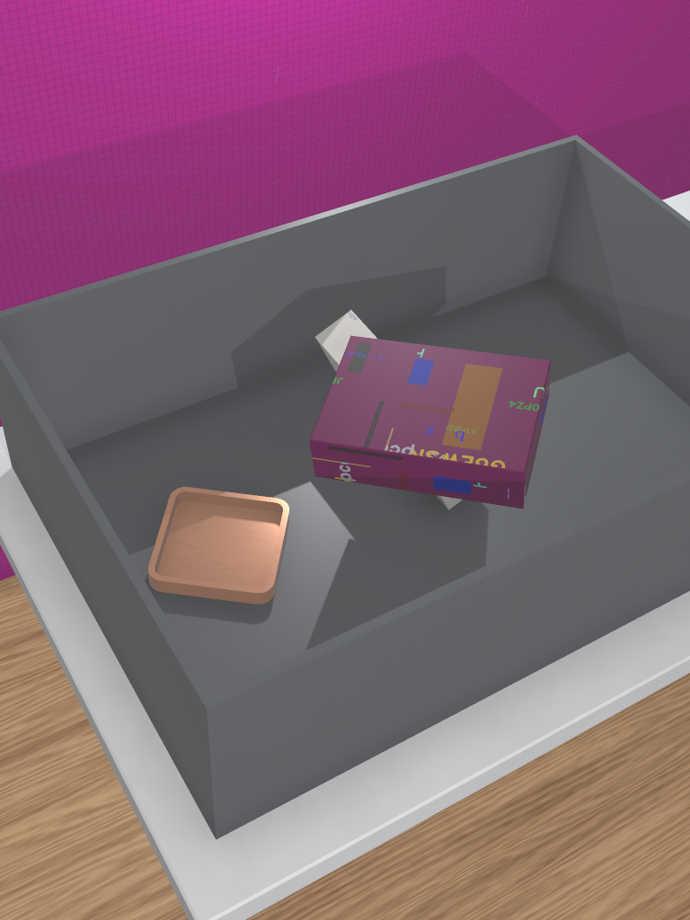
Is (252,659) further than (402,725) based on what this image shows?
Yes

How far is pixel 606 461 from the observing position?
1067 mm

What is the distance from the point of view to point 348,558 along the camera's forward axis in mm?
974

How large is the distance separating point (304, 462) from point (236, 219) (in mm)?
539

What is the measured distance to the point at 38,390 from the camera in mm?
979

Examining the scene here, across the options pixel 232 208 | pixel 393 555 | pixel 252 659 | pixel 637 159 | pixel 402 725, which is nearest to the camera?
pixel 402 725

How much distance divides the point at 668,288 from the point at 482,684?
0.443 meters

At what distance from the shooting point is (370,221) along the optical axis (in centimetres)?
105.6

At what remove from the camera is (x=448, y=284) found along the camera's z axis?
1174mm

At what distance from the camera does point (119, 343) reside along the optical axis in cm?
99.2

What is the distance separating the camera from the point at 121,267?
4.700 ft

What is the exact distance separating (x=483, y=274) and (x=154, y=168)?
1.413 feet

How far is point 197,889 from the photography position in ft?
2.552

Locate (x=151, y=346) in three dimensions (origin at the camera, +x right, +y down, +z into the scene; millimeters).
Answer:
(-169, -99, 1014)

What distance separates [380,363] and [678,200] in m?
0.612

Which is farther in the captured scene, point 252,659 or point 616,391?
point 616,391

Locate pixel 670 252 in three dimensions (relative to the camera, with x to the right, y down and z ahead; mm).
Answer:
(300, -191, 1070)
